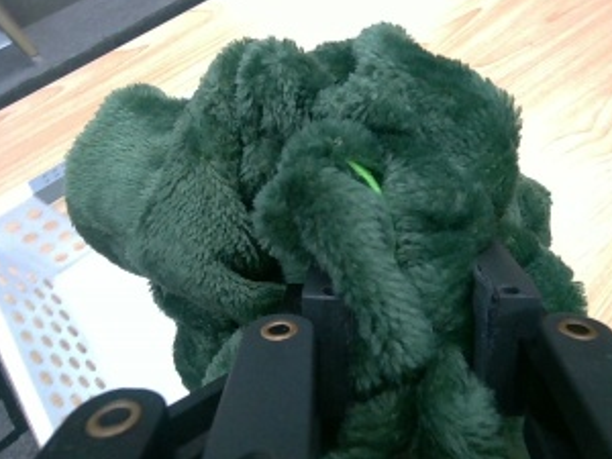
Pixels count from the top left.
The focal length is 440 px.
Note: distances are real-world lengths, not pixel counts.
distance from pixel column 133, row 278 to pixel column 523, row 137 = 12.5 inches.
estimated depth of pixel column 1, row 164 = 15.7 inches.
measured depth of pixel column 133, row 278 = 13.1 inches.
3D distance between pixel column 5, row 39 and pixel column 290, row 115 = 59.9 inches.
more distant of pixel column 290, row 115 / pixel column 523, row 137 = Pixel column 523, row 137.
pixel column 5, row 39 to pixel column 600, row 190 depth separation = 38.1 inches.
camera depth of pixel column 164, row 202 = 3.6 inches.
